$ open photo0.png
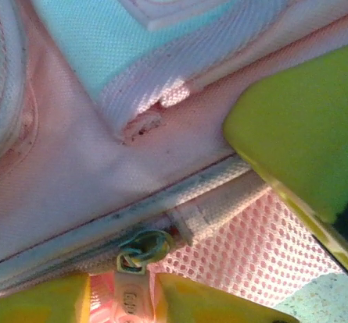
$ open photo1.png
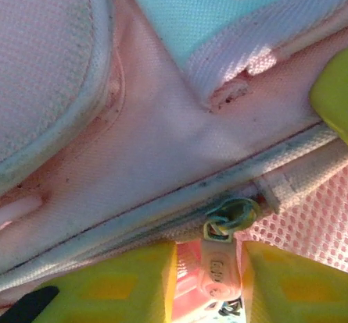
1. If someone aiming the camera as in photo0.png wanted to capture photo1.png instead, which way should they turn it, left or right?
left
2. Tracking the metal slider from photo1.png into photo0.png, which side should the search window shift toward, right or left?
left
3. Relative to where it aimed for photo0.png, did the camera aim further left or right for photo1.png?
left
